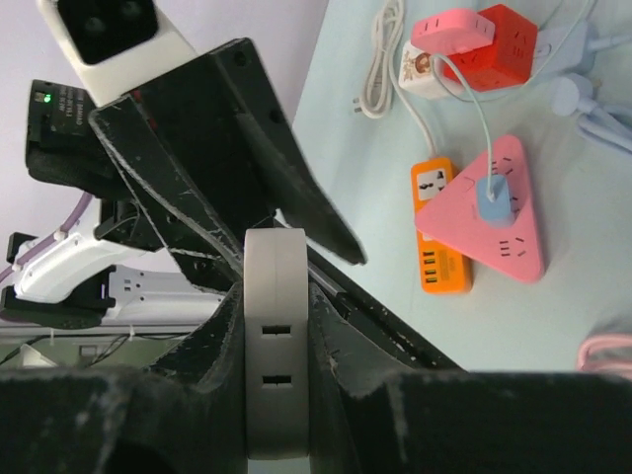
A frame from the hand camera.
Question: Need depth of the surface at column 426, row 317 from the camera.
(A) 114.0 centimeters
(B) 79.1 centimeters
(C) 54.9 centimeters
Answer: (C)

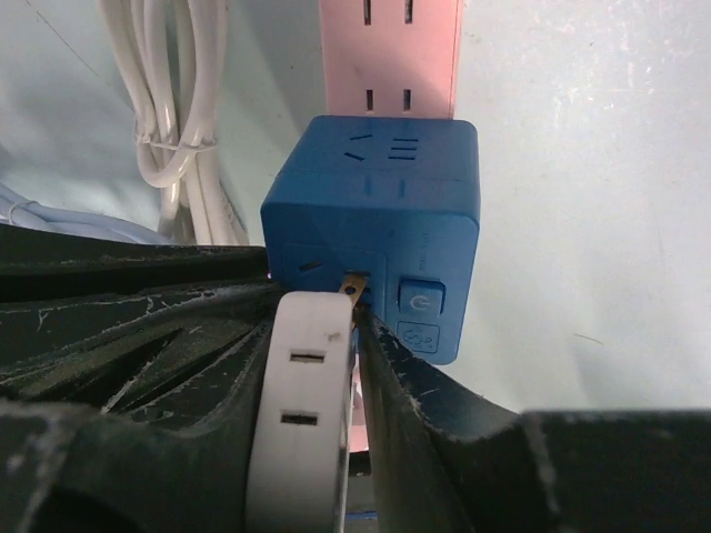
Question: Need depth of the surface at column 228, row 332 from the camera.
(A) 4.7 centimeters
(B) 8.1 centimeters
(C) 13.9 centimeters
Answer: (C)

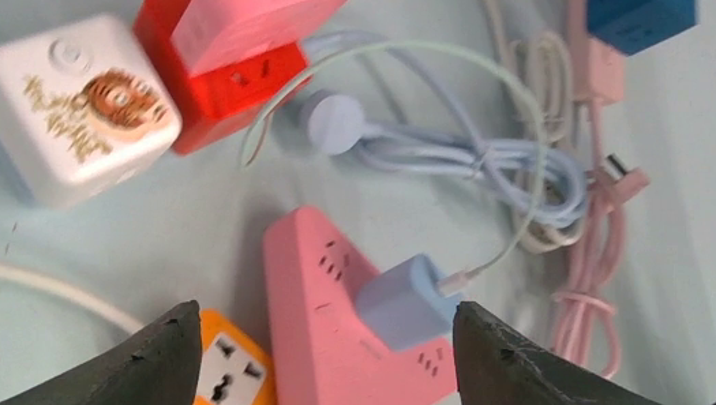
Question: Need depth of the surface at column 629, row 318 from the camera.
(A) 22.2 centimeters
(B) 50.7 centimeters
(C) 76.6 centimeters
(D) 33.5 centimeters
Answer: (B)

